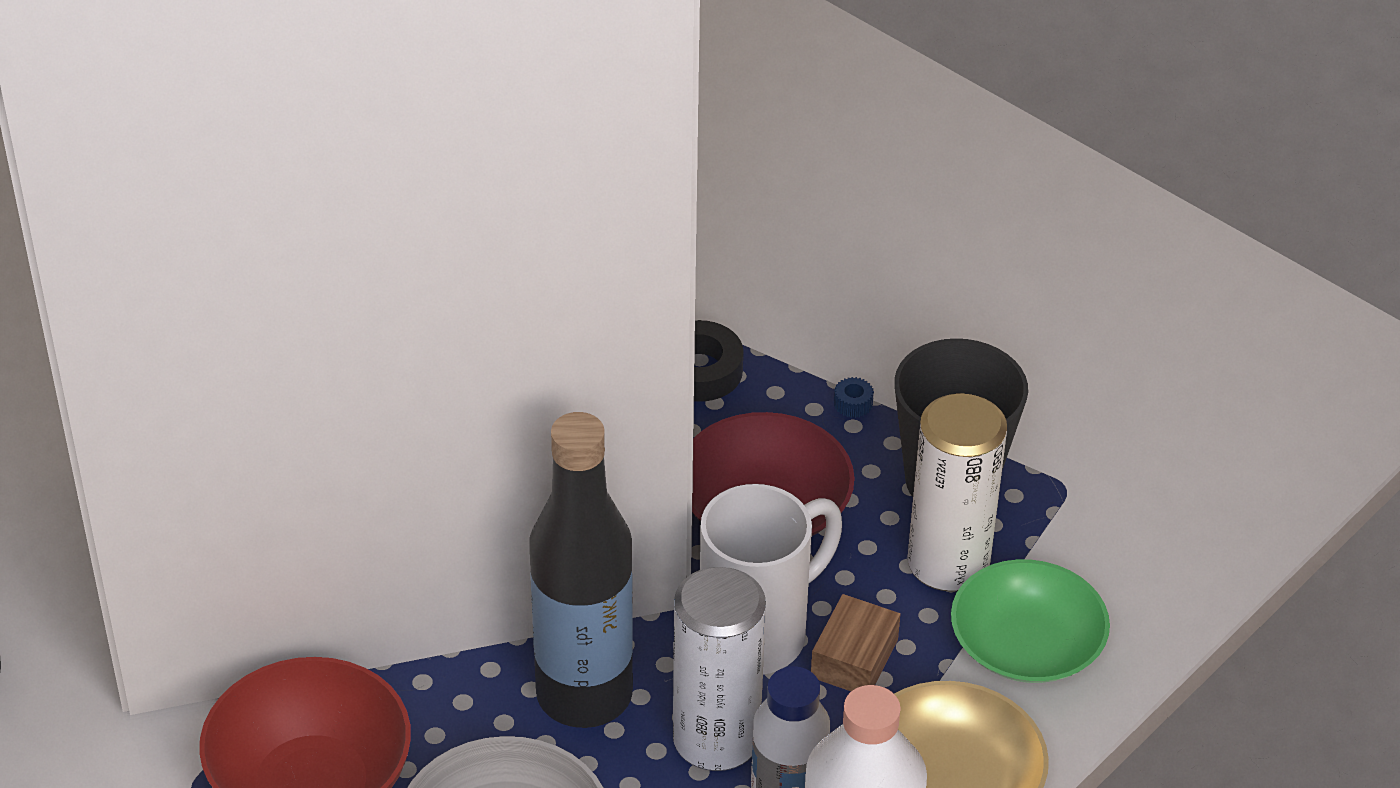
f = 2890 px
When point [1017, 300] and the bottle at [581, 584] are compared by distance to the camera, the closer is the bottle at [581, 584].
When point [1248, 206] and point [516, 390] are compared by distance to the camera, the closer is point [516, 390].
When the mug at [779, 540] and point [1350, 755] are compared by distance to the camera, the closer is the mug at [779, 540].
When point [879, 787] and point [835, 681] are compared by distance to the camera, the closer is point [879, 787].
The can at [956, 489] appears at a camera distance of one hundred seventy-seven centimetres.
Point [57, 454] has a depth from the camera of one hundred ninety-two centimetres.
